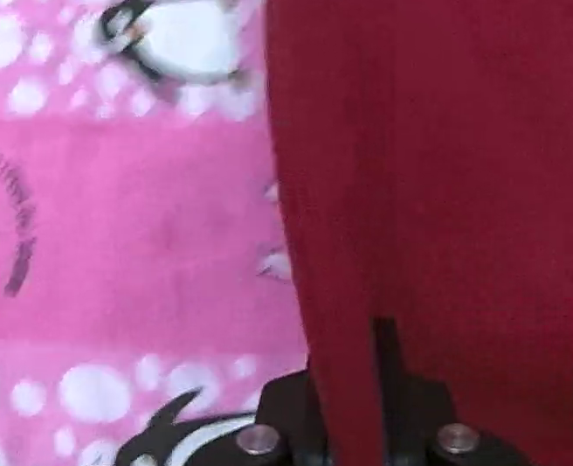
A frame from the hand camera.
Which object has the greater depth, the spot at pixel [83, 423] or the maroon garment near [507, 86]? the maroon garment near [507, 86]
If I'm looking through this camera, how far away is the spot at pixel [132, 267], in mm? approximately 152 mm
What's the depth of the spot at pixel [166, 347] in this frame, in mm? approximately 147 mm
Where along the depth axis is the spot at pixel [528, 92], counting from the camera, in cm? approximately 17.0 cm
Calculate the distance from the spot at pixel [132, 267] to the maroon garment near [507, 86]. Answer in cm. approximately 13.7 cm
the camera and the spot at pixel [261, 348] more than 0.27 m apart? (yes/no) no
